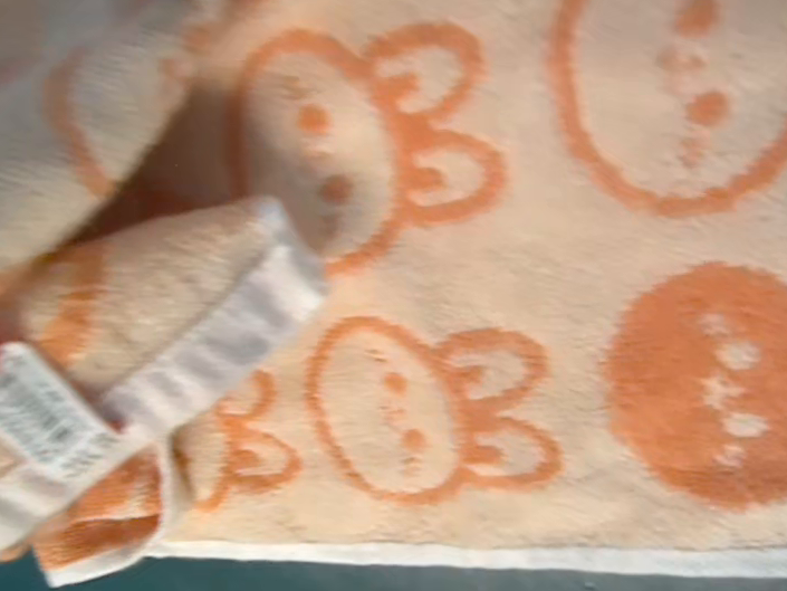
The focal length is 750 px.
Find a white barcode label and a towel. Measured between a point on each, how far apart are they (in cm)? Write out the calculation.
White barcode label: pixel (26, 404), depth ≈ 14.3 cm
Towel: pixel (651, 51), depth ≈ 13.3 cm
Offset across the image ≈ 13.0 cm
Depth offset = 14.3 - 13.3 = 1.0 cm
Straight-line distance = √(offset across the image² + depth offset²) = √(13.0² + 1.0²) = 13.0 cm
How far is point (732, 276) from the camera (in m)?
0.143
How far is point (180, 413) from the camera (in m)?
0.159
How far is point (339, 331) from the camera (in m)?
0.180
